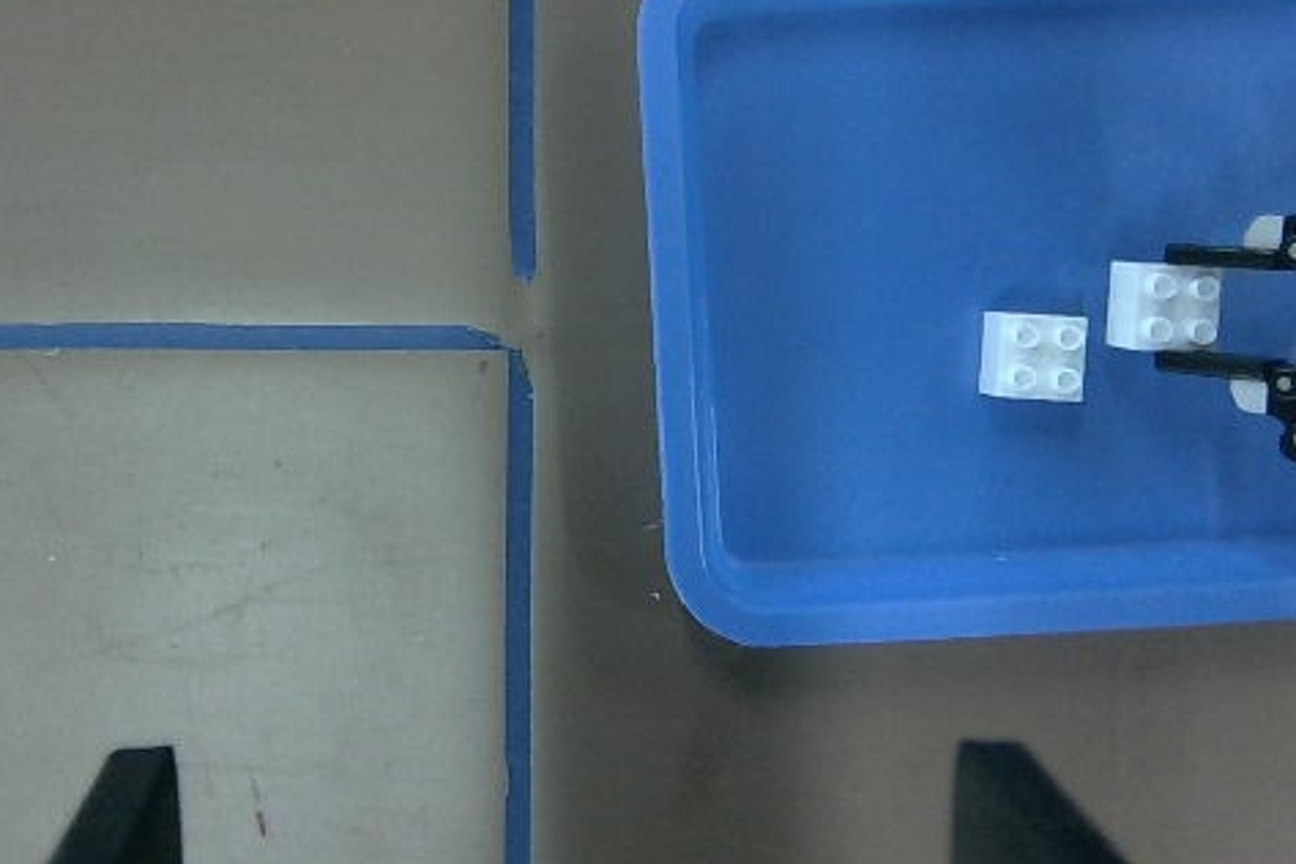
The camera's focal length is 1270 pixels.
How broad is the white block seen at (x=1034, y=354) (m)? Reply in plain English.
=> 0.037 meters wide.
Give me the depth of the white block seen at (x=1034, y=354). Measure in m. Reply in plain English.
=> The depth is 0.478 meters.
